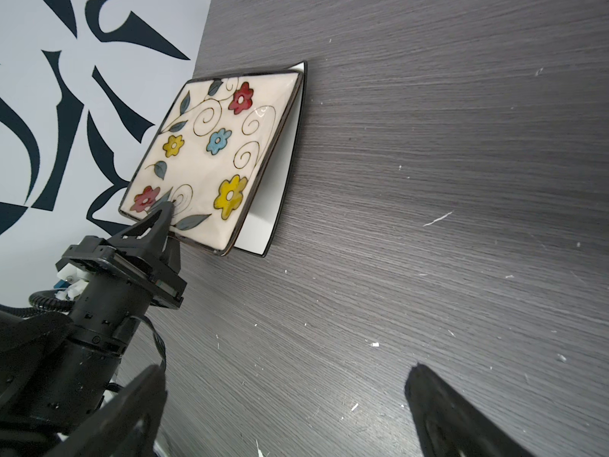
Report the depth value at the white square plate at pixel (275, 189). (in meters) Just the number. 0.301
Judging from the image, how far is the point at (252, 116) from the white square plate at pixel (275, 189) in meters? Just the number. 0.085
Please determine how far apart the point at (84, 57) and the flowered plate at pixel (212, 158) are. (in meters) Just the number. 0.284
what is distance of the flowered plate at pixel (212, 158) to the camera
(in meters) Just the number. 0.302
